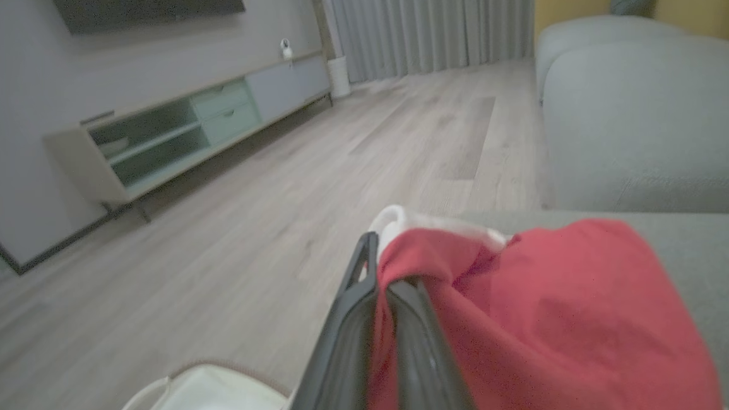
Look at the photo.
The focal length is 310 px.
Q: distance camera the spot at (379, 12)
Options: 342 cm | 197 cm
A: 342 cm
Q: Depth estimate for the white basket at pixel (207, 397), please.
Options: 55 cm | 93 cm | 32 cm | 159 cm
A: 55 cm
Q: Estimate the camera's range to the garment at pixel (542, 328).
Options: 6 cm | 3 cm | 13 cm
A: 13 cm
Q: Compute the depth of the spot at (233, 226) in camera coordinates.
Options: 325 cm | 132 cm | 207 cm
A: 132 cm
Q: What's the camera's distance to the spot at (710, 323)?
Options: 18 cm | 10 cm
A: 18 cm
